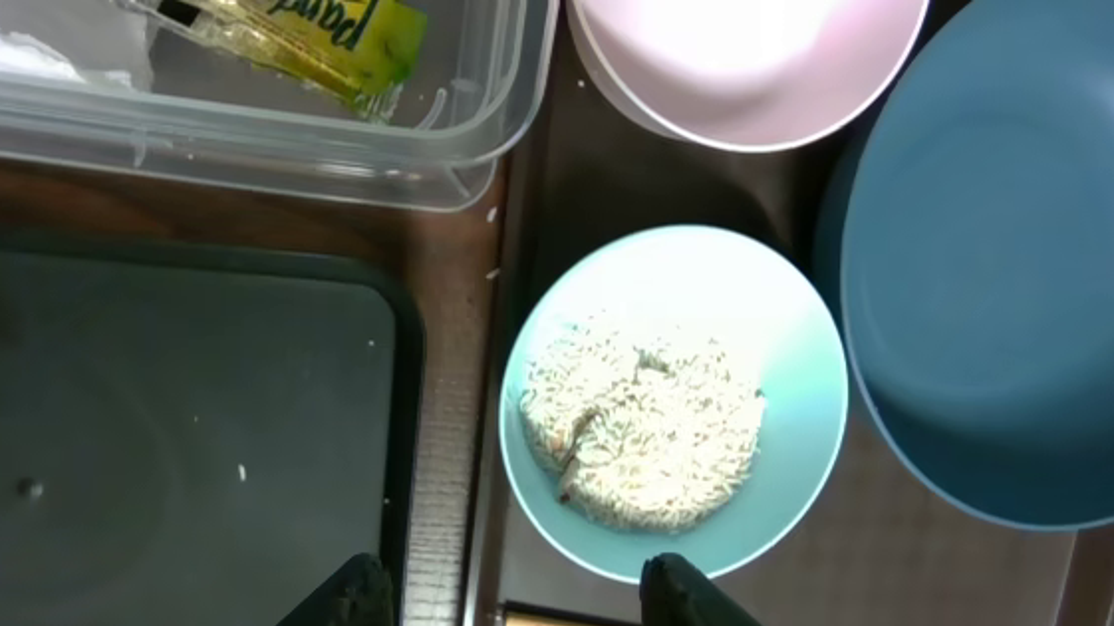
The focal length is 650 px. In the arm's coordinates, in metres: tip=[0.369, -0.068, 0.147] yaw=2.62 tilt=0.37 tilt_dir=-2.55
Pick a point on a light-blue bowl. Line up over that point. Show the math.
Light-blue bowl: pixel (697, 277)
Going straight down, the gripper lands at: (439, 397)
Error right in the image: about 0.089 m
Error up in the image: about 0.045 m
Image right, in the arm's axes = (cos(yaw), sin(yaw)) = (cos(2.62), sin(2.62)) = (-0.867, 0.498)
Image up, in the arm's axes = (-sin(yaw), cos(yaw)) = (-0.498, -0.867)
Move = error right * image right + error up * image up = 0.089 * (-0.867, 0.498) + 0.045 * (-0.498, -0.867) = (-0.100, 0.005) m
Target = tip + move = (0.369, -0.068) + (-0.100, 0.005) = (0.269, -0.063) m
Length of the move = sqrt((-0.100)^2 + 0.005^2) = 0.100 m
Lined up already (within 0.02 m)? 0.100 >= 0.02, so no
